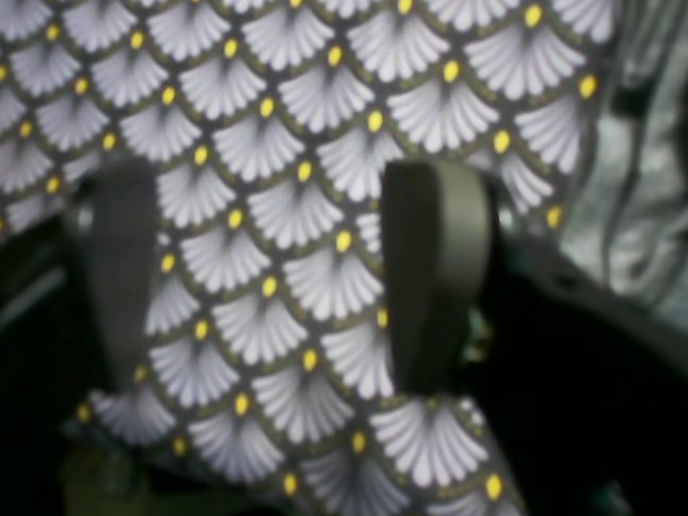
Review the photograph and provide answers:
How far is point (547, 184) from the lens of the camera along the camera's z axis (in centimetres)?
17.6

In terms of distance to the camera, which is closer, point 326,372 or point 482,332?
point 482,332

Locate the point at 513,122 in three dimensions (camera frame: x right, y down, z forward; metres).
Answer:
(0.050, -0.041, 0.178)

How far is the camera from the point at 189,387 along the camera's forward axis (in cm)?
19.1

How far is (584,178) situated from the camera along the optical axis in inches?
6.50

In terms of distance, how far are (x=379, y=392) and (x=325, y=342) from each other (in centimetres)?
2.2

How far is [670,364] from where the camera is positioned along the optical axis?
0.066 m

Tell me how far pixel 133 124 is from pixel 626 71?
15.7 cm

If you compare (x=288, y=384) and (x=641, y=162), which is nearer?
(x=641, y=162)

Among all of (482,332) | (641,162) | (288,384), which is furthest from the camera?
(288,384)

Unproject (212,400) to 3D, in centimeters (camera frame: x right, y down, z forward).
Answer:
(-4.4, 4.7, 18.9)

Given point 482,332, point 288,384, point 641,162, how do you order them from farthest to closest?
point 288,384 → point 641,162 → point 482,332

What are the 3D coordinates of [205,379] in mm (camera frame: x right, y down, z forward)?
(-47, 40, 190)

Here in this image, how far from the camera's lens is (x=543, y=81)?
0.178 meters

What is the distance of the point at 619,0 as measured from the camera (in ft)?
0.574

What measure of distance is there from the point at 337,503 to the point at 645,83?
0.475 feet

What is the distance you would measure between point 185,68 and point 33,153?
7.0 centimetres

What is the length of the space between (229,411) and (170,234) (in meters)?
0.063

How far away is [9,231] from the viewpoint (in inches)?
8.22

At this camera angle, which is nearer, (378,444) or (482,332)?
(482,332)

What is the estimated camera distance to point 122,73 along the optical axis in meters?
0.205

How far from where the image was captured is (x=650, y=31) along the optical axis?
15.6 centimetres
